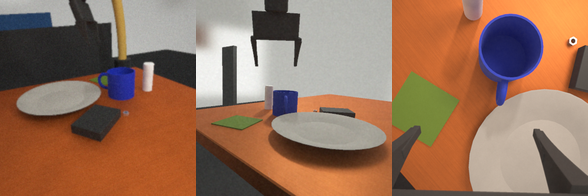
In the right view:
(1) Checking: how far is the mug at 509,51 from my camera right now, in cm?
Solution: The mug at 509,51 sits about 29.0 cm away.
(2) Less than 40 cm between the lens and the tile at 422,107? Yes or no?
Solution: Yes
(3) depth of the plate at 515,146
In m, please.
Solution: Estimated at 0.296 m.
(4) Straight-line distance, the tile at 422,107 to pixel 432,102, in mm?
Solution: Straight line: 19 mm.
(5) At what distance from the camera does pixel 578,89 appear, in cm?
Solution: The camera is 29.1 cm from pixel 578,89.
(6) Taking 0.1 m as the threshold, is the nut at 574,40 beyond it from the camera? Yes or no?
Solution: Yes
